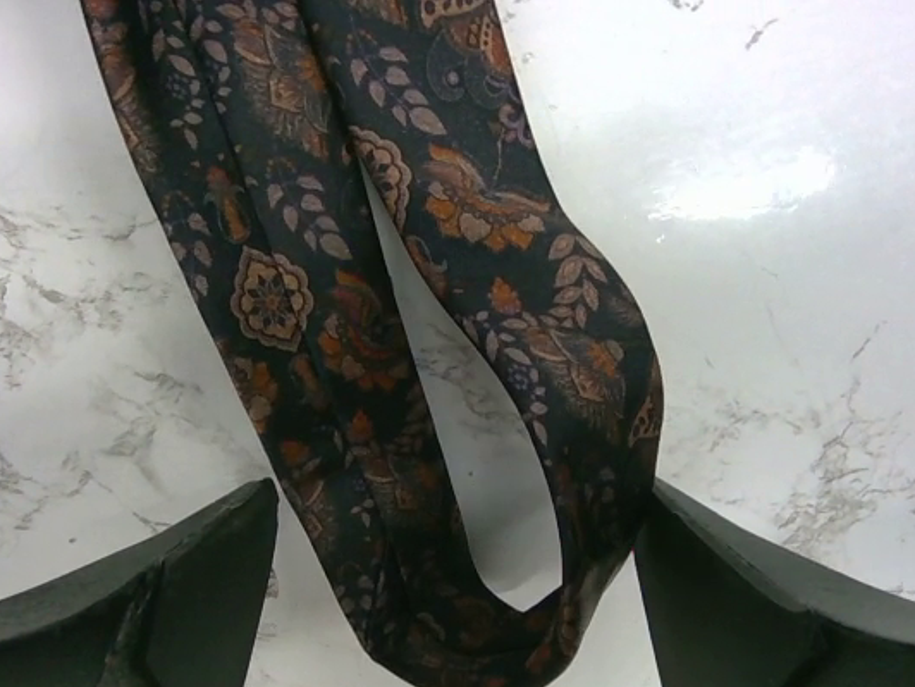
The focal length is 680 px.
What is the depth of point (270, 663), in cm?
18.4
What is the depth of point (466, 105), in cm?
12.6
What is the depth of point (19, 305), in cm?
14.3
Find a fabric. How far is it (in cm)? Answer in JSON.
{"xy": [255, 100], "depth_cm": 12.4}
